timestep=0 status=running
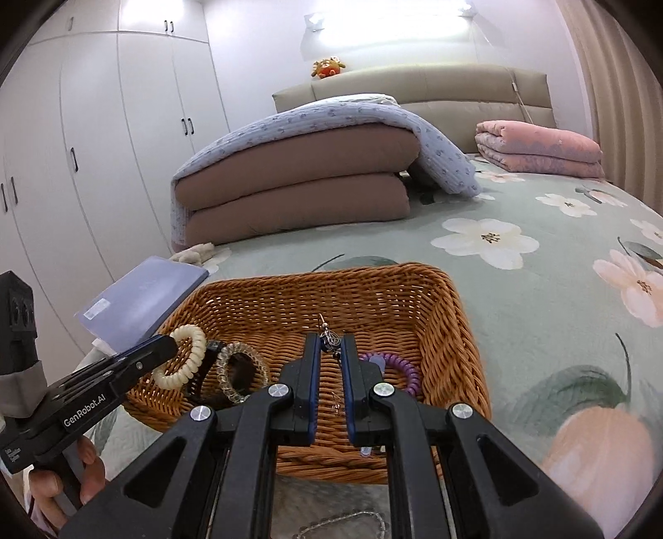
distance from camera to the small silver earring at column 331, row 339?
13.1 cm.

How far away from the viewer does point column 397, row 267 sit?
23.8 cm.

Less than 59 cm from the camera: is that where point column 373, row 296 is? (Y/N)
Y.

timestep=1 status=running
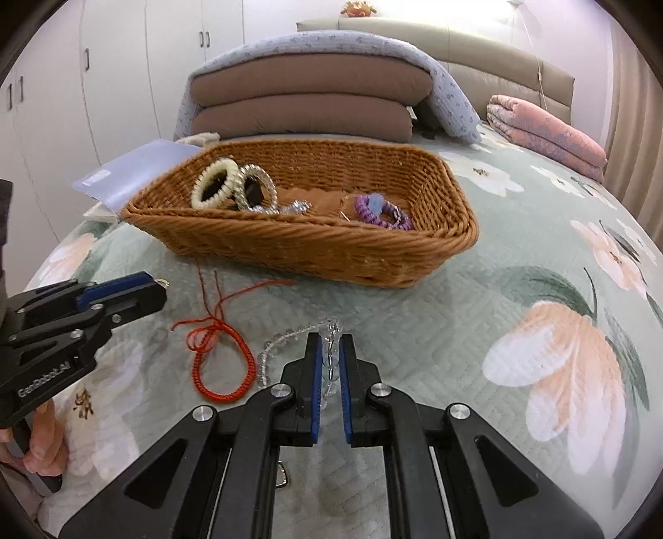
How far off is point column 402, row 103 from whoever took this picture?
50.1 cm.

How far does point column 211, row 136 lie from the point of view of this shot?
50.1 cm.

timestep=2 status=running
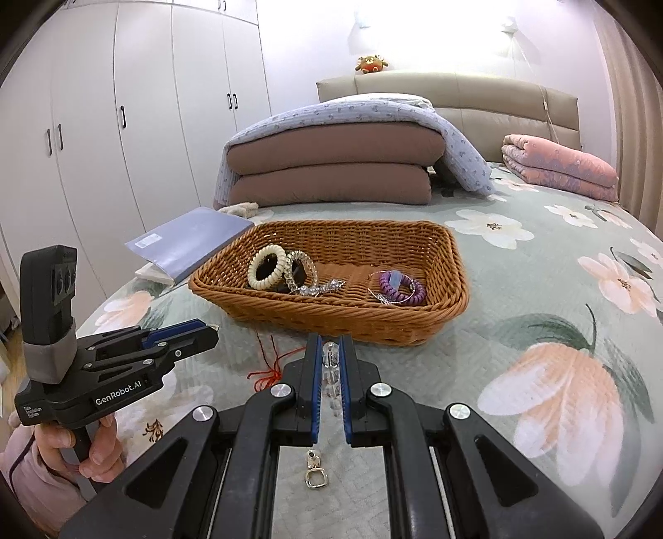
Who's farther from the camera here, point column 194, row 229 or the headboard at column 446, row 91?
The headboard at column 446, row 91.

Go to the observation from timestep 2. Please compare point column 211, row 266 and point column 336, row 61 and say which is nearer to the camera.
Point column 211, row 266.

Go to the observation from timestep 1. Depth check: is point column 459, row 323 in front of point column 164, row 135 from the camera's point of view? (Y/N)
Y.

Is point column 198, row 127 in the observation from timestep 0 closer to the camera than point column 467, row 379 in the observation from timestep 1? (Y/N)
N.

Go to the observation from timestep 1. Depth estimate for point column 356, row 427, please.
6.4 cm.

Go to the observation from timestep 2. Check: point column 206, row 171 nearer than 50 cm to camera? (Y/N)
N.

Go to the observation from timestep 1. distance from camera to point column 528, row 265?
20.4 cm.

